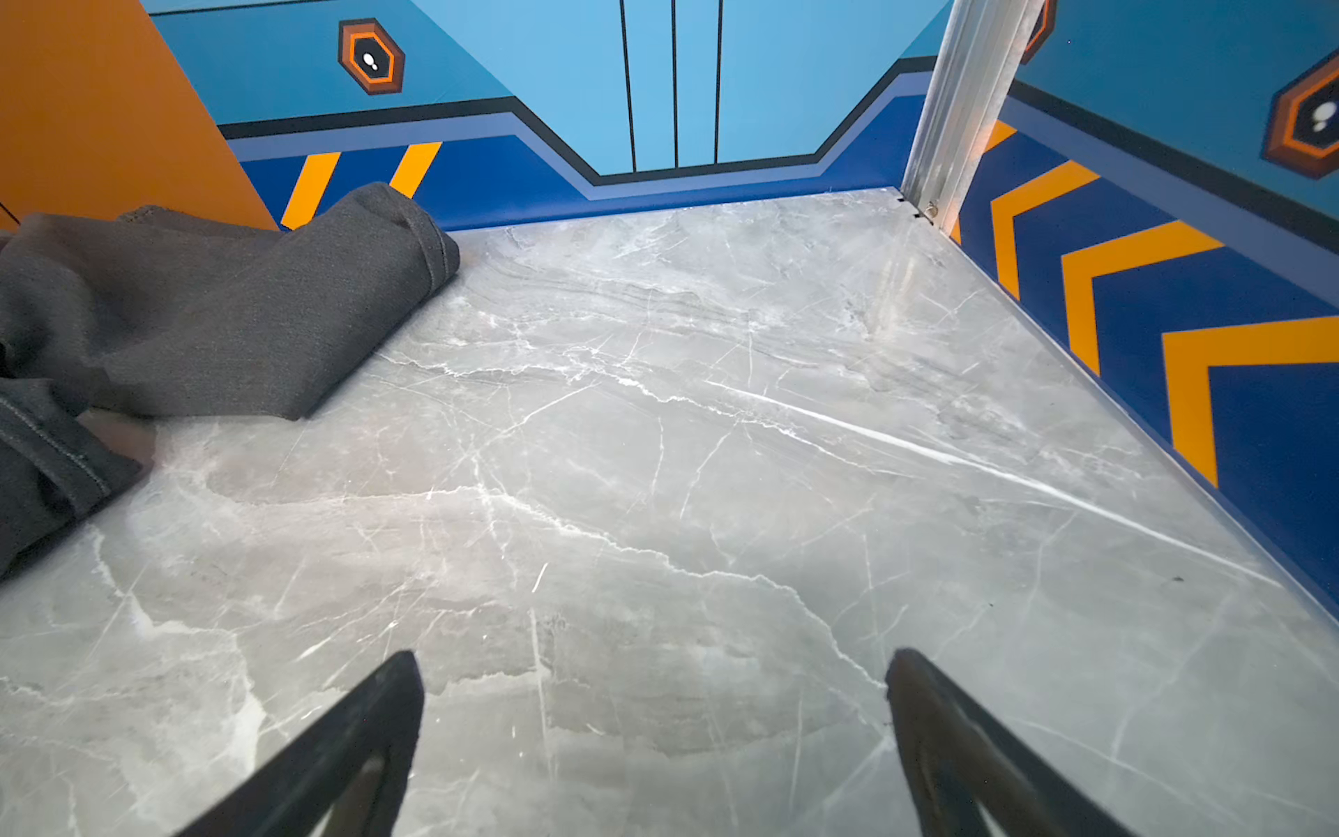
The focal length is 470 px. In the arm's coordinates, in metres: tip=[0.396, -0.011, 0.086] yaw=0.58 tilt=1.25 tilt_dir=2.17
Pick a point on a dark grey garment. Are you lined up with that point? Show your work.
Dark grey garment: at (188, 321)
Going straight down, the gripper lands at: (663, 756)
Offset right in the image ≈ -0.272 m
Offset up in the image ≈ 0.200 m
Image right, in the arm's axes = (cos(yaw), sin(yaw)) = (cos(0.58), sin(0.58)) = (0.836, 0.548)
Image up, in the arm's axes = (-sin(yaw), cos(yaw)) = (-0.548, 0.836)
Move = offset right × image right + offset up × image up = -0.272 × (0.836, 0.548) + 0.200 × (-0.548, 0.836) = (-0.337, 0.018) m
Target = tip + move = (0.396, -0.011) + (-0.337, 0.018) = (0.059, 0.007) m
Distance to move = √((-0.337)² + 0.018²) = 0.337 m
Lined up (within 0.02 m)? 0.337 ≥ 0.02, so no
